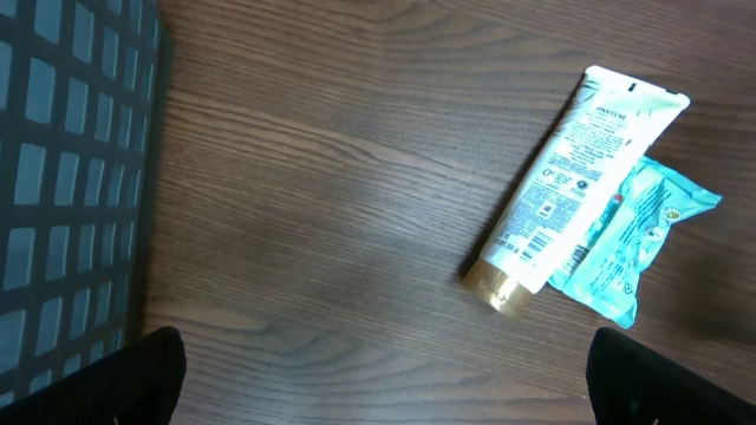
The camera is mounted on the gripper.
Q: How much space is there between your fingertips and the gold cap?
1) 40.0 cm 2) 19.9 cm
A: 2
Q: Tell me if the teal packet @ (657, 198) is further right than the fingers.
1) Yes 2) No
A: 1
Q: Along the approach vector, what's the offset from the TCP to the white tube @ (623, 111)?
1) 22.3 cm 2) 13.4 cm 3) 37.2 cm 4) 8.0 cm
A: 1
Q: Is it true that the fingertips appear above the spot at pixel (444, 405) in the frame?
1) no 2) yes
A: 2
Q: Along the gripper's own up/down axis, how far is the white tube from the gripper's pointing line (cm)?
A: Up: 1.5 cm.
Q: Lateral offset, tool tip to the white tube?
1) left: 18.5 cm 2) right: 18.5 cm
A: 2
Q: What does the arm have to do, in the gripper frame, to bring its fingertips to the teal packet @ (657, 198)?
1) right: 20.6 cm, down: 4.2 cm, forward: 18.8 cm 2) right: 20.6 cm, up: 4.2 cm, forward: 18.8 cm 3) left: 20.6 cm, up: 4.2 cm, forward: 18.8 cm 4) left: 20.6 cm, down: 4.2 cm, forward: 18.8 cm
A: 1
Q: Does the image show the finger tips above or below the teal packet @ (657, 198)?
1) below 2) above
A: 1
